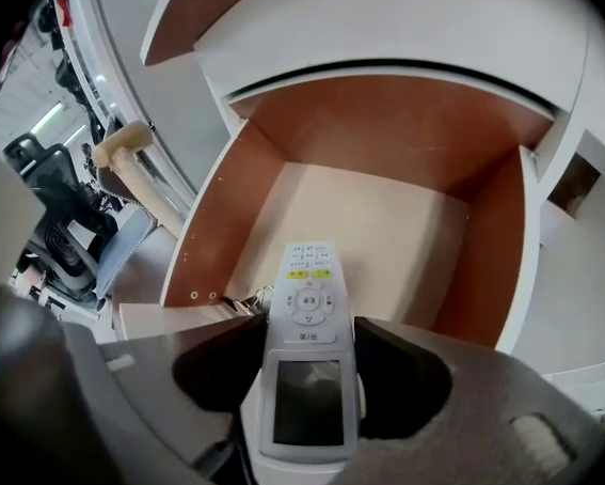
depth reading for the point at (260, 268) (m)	0.229
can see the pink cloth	No
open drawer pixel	(389, 222)
